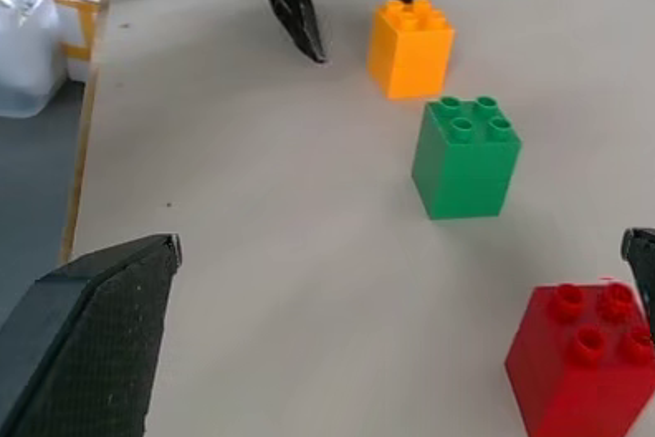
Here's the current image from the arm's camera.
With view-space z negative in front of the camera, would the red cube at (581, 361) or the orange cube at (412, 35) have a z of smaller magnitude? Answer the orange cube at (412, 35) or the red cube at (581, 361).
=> the red cube
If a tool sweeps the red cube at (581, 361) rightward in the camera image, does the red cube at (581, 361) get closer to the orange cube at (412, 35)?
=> no
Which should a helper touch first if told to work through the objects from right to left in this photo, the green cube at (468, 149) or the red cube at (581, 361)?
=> the red cube
